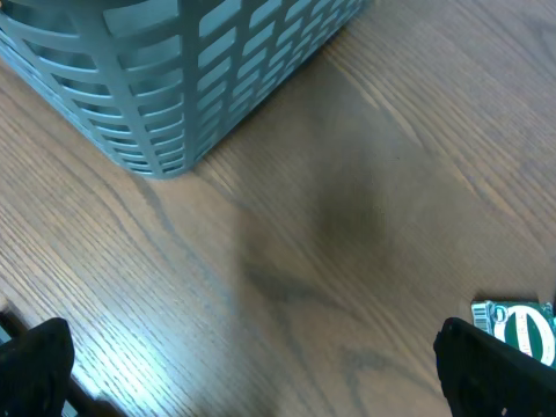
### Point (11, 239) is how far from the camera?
30.6 centimeters from the camera.

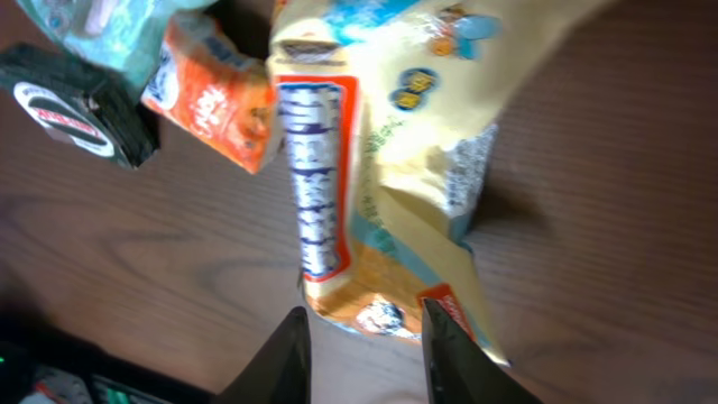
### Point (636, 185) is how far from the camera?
17.2 centimeters from the camera.

